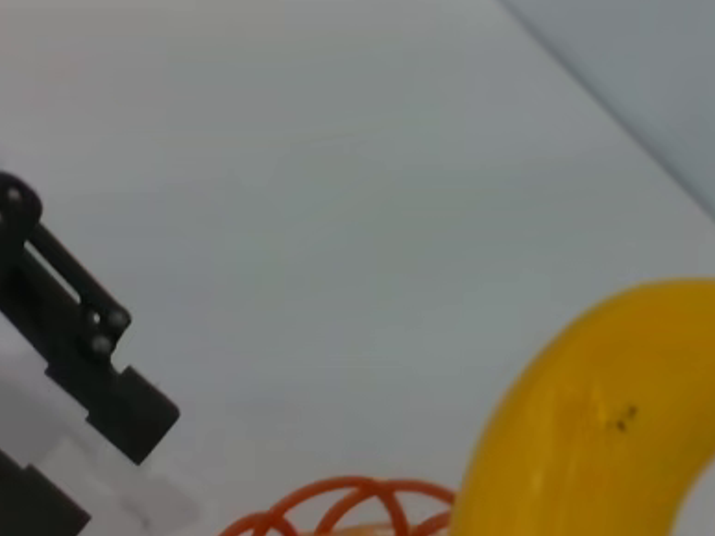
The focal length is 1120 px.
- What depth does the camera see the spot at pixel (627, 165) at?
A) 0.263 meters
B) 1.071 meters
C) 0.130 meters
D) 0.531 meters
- D)
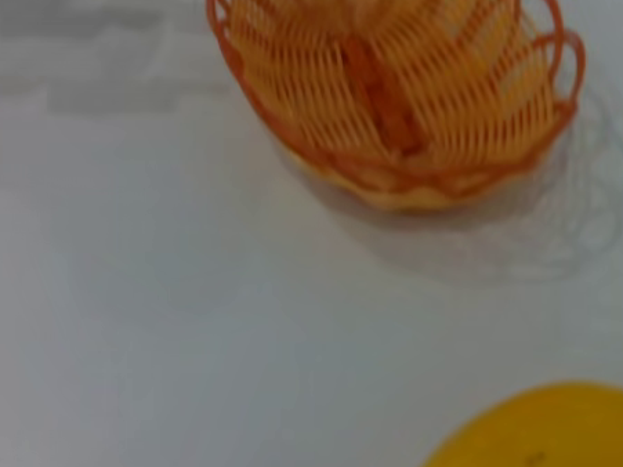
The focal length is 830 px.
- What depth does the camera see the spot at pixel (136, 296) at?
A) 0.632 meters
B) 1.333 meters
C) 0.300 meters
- C)
